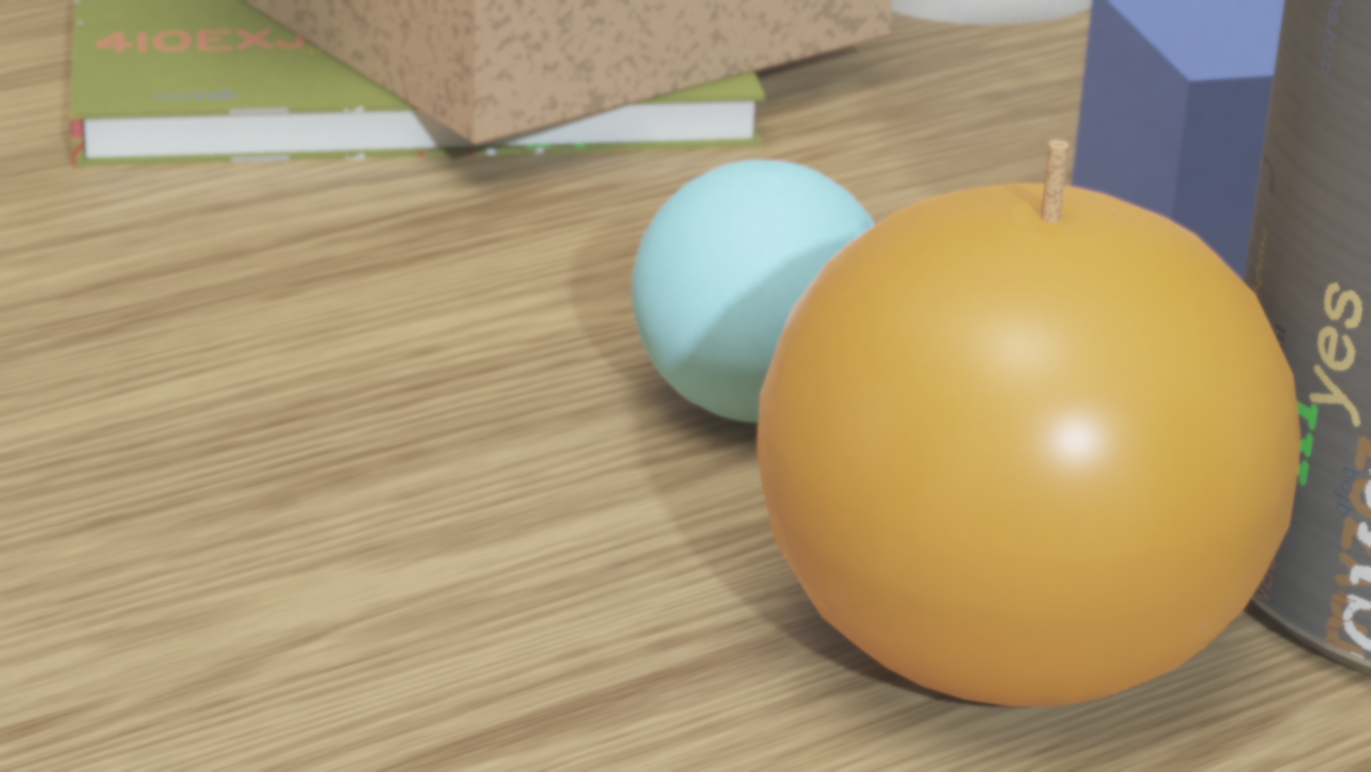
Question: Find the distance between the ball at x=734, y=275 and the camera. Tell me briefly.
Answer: Looks like 435 mm.

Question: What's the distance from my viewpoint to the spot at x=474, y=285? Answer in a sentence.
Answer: I'd say 496 mm.

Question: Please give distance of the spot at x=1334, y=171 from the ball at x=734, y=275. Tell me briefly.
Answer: Looks like 95 mm.

